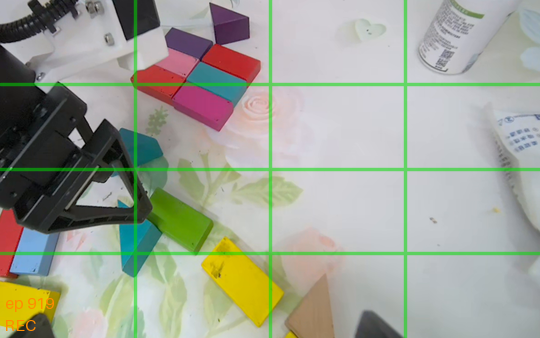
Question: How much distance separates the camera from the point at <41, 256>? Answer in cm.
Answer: 23.0 centimetres

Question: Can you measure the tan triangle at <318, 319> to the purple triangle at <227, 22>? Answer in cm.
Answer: 28.6 centimetres

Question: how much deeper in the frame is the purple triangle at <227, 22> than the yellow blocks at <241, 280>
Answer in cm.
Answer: 10.2 centimetres

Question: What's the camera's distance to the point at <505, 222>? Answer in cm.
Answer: 28.6 centimetres

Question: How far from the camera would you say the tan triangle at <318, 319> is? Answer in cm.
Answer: 21.9 centimetres

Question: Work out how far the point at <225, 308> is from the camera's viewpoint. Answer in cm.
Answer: 24.3 centimetres

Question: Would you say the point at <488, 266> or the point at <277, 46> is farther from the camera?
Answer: The point at <277, 46>

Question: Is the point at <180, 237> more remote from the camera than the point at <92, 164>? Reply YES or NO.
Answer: YES

